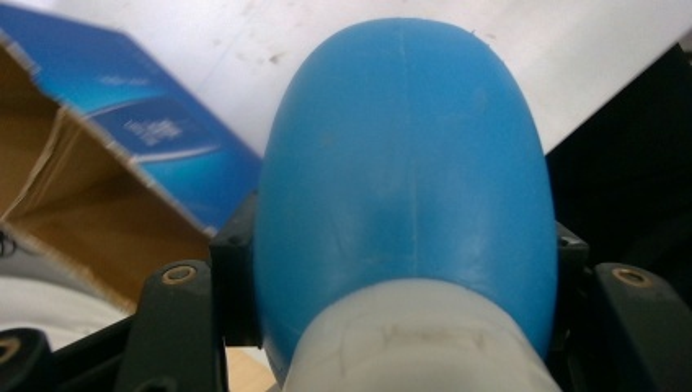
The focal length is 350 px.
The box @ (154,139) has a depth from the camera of 250 mm.
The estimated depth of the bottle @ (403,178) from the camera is 64 mm.
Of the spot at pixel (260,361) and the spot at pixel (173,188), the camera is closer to the spot at pixel (173,188).
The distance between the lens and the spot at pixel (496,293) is 63 mm.
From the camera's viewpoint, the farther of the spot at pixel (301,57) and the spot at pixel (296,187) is the spot at pixel (301,57).
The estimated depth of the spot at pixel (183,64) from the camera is 347 mm.
